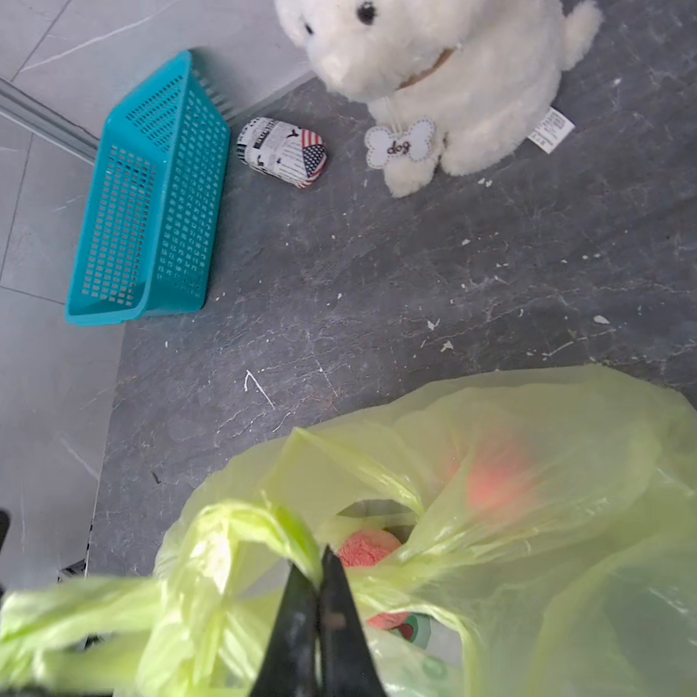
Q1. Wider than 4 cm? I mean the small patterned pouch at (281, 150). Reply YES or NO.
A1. YES

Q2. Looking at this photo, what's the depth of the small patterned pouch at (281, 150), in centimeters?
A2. Approximately 47.1 cm.

